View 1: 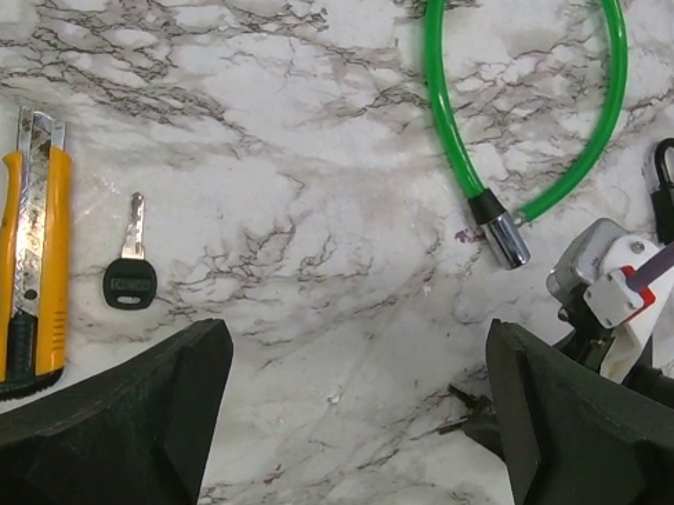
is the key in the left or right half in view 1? left
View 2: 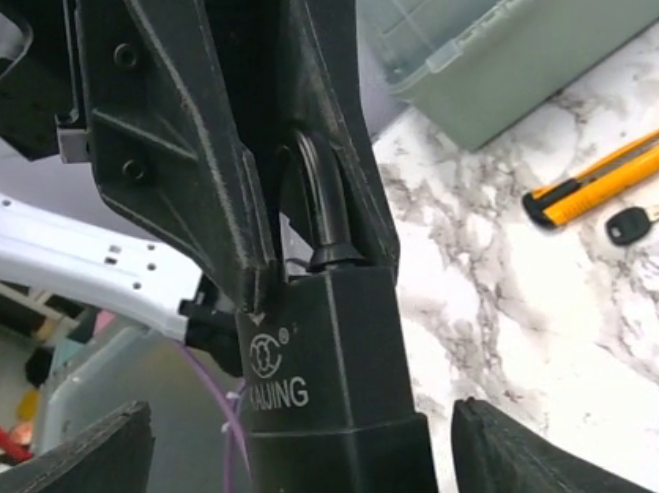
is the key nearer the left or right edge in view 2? right
